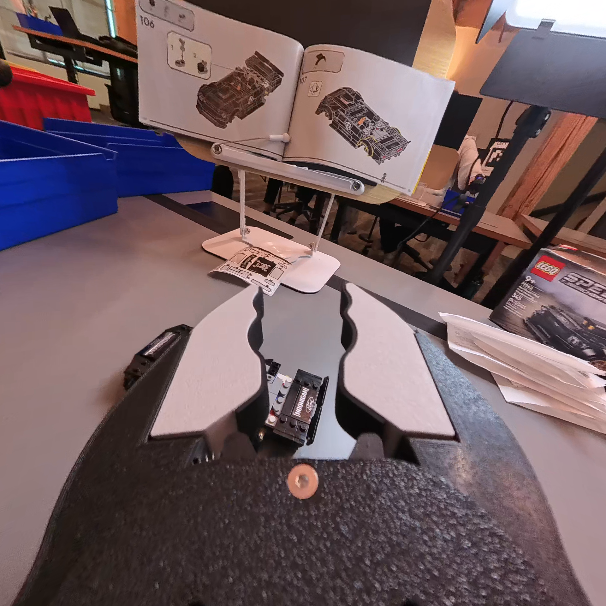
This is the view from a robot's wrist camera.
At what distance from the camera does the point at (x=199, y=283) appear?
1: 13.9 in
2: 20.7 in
1
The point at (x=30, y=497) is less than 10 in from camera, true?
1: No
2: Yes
2
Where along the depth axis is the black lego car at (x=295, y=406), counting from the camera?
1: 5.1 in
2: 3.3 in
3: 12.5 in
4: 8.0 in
4
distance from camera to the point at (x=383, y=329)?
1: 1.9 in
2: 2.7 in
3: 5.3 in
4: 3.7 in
4
